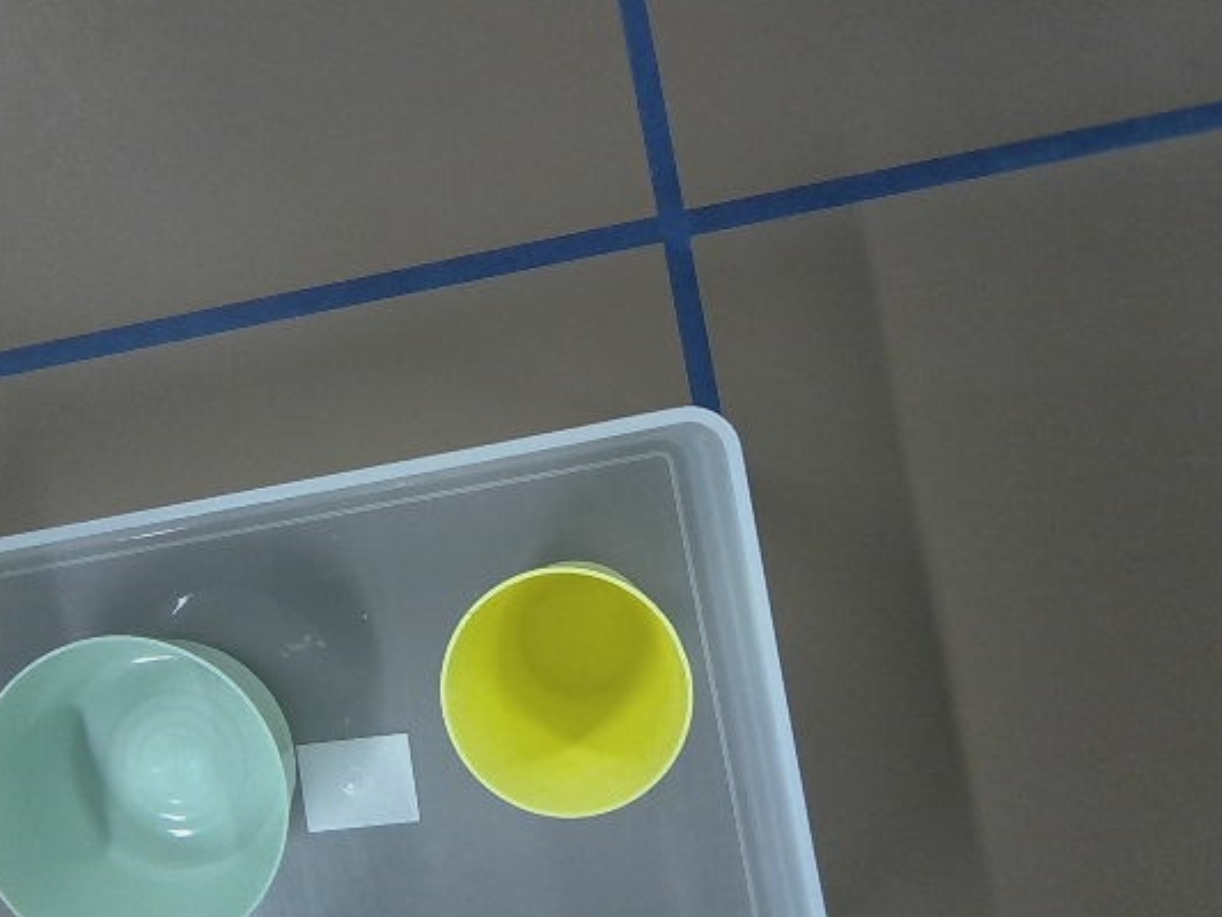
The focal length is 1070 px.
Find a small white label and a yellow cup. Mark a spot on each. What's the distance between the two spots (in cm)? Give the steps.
Small white label: pixel (358, 780), depth: about 41.6 cm
Yellow cup: pixel (569, 693), depth: about 40.1 cm
Difference across the image: about 9.0 cm
Depth difference = 41.6 - 40.1 = 1.5 cm
Straight-line distance = sqrt(difference across the image^2 + depth difference^2) = sqrt(9.0^2 + 1.5^2) = 9.1 cm
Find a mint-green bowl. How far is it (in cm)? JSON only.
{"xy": [124, 801], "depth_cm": 42.6}
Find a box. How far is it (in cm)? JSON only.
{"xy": [760, 649], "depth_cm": 31.4}
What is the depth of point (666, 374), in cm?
40.0
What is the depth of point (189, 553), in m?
0.419
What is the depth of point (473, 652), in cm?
35.8
